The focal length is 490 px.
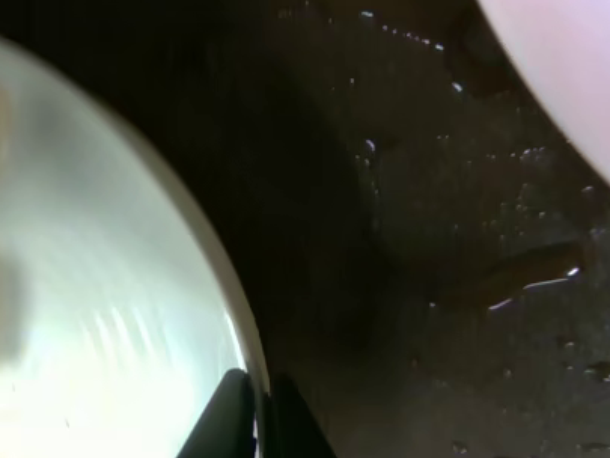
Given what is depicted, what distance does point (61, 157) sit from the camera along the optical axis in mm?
126

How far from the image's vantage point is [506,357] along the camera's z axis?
0.098 m

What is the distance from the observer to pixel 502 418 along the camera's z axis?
0.101m

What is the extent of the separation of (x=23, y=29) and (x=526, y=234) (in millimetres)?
133

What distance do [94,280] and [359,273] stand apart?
2.98 inches

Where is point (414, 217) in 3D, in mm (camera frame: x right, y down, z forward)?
(21, -2, 98)

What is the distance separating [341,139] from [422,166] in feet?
0.055

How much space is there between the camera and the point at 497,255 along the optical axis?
0.310ft

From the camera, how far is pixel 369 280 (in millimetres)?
105

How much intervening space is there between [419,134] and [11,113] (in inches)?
4.36

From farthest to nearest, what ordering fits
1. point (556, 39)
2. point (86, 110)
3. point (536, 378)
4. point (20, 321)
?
point (20, 321) → point (86, 110) → point (536, 378) → point (556, 39)

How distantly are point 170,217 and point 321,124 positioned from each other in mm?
45

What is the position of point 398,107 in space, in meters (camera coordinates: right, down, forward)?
(0.018, -0.023, 0.095)

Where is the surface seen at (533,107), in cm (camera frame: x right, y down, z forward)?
(3.9, -2.1, 8.7)

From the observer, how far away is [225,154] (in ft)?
0.362

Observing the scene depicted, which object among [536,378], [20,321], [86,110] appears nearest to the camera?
[536,378]

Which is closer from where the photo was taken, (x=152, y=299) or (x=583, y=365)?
(x=583, y=365)

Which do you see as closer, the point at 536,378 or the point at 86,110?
the point at 536,378

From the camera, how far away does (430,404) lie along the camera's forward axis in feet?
0.348

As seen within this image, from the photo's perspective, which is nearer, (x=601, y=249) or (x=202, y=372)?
(x=601, y=249)

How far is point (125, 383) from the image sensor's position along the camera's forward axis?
0.137 meters

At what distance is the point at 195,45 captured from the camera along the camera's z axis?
4.22 inches
